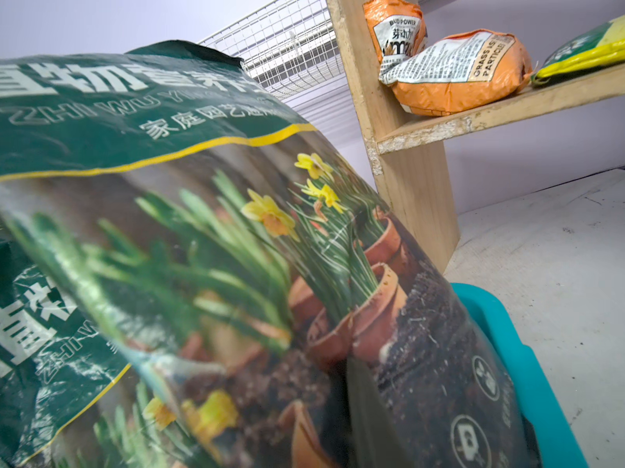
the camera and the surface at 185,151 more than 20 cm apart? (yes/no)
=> no
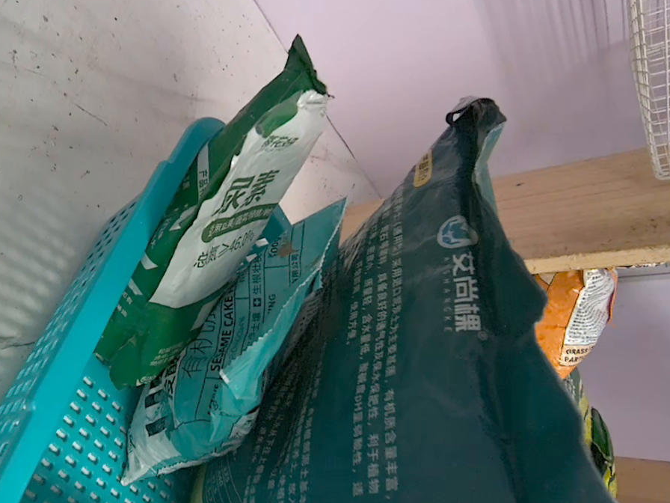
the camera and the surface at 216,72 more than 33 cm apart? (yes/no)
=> yes
